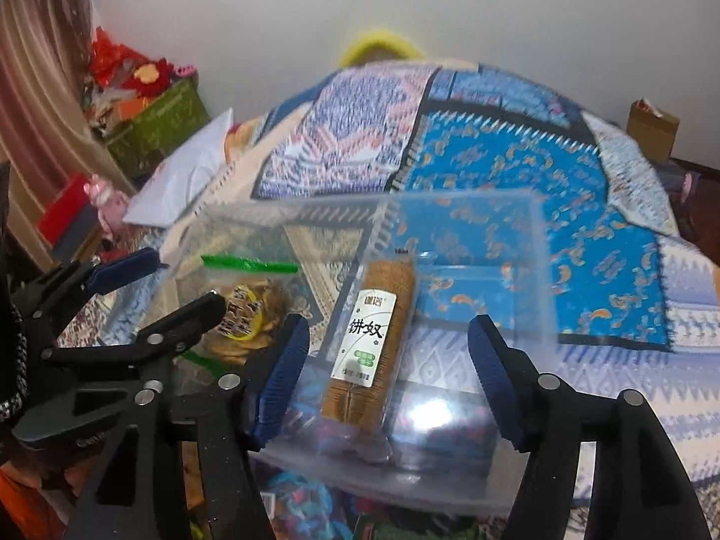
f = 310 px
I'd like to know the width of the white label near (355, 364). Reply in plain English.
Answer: Approximately 0.023 metres.
